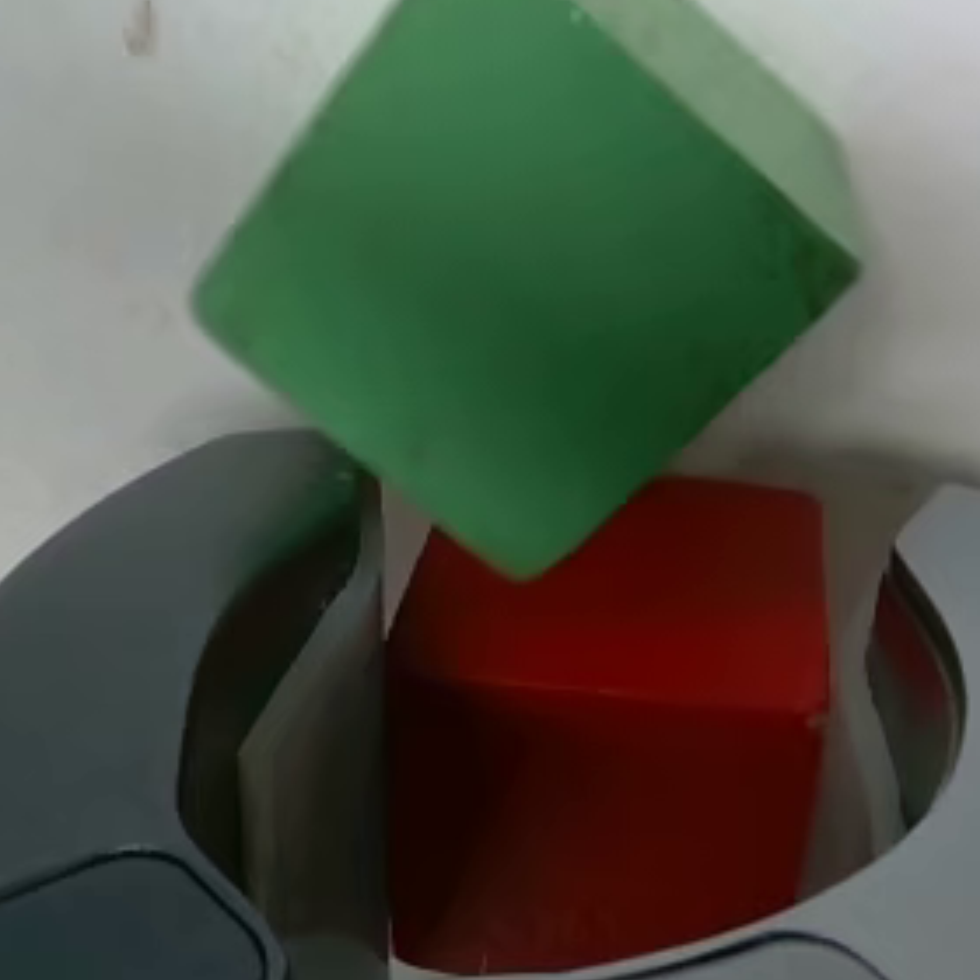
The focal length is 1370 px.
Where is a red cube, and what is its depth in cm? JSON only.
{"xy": [652, 817], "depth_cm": 11.4}
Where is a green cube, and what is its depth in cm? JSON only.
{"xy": [481, 274], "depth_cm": 10.0}
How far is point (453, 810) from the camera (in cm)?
11.8
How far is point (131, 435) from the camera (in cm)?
16.3
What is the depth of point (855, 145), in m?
0.128
